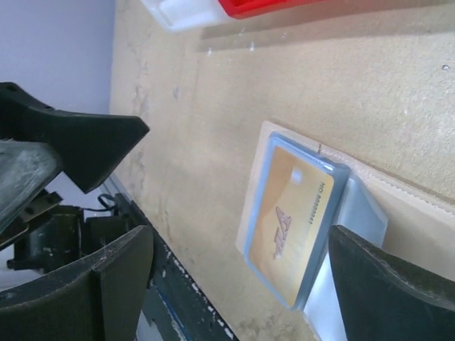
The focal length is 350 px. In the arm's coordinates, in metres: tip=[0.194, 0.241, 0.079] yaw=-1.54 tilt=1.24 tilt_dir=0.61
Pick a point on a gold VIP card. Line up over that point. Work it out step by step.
Gold VIP card: pixel (301, 182)
Where the gripper would land: (351, 225)
Error right in the picture ≈ -0.021 m
Error up in the picture ≈ 0.024 m
Picture right, in the arm's axes = (cos(yaw), sin(yaw)) = (cos(-1.54), sin(-1.54)) = (0.031, -1.000)
Picture up, in the arm's axes = (-sin(yaw), cos(yaw)) = (1.000, 0.031)
Move = error right × picture right + error up × picture up = -0.021 × (0.031, -1.000) + 0.024 × (1.000, 0.031) = (0.023, 0.022) m
New position = tip + move = (0.194, 0.241) + (0.023, 0.022) = (0.217, 0.263) m
Distance to move = √(0.023² + 0.022²) = 0.032 m
Lined up before the move (within 0.02 m)? 0.032 ≥ 0.02, so no
